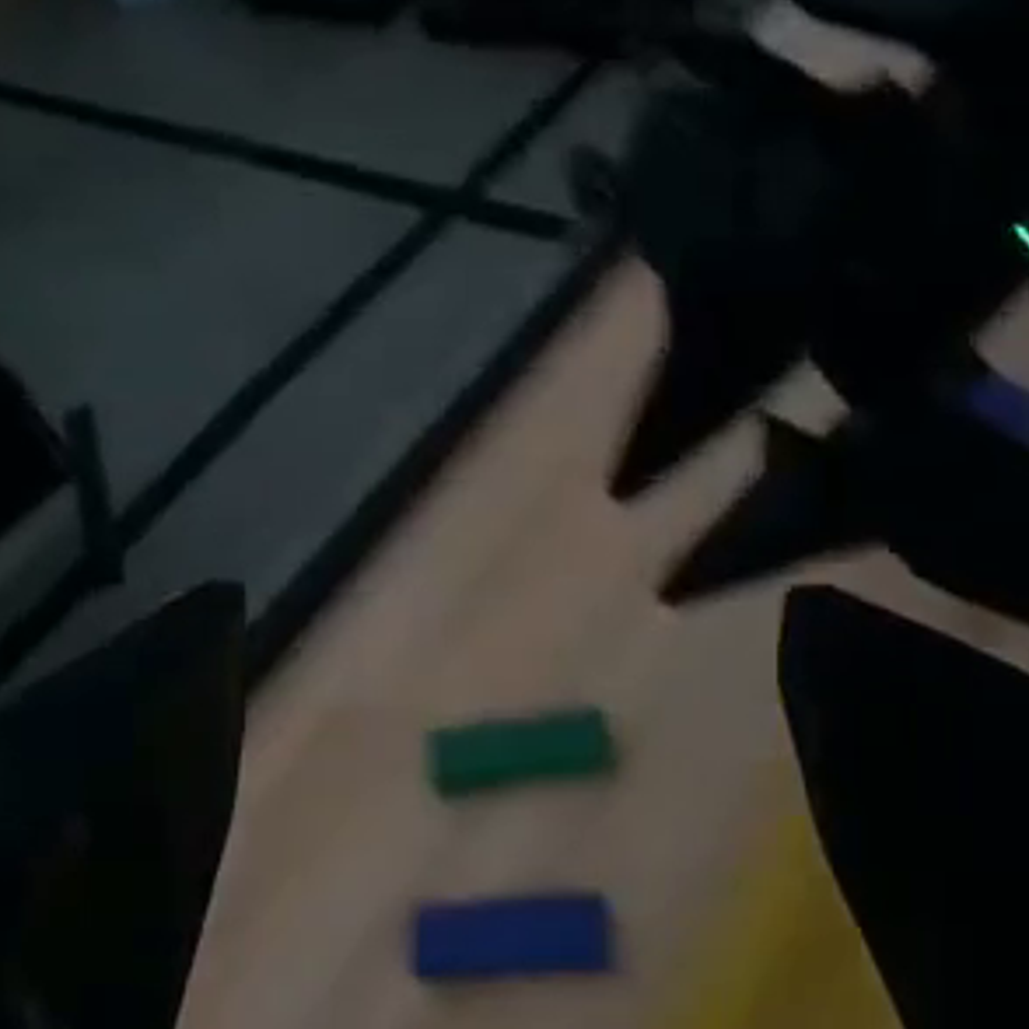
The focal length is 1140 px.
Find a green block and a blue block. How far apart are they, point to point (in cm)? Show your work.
Green block: pixel (516, 750), depth ~ 47.1 cm
Blue block: pixel (512, 936), depth ~ 41.9 cm
Offset across the image ~ 5.6 cm
Depth offset = 47.1 - 41.9 = 5.2 cm
Straight-line distance = sqrt(offset across the image**2 + depth offset**2) = sqrt(5.6**2 + 5.2**2) = 7.6 cm
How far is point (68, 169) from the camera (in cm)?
284.7
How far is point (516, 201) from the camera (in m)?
2.228
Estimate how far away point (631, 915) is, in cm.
42.4
